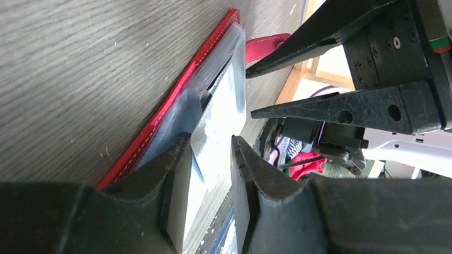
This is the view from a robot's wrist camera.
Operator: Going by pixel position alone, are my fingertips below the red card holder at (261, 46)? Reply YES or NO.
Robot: YES
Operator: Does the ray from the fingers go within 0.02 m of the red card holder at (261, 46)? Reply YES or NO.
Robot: NO
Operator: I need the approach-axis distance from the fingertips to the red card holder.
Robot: 0.098 m
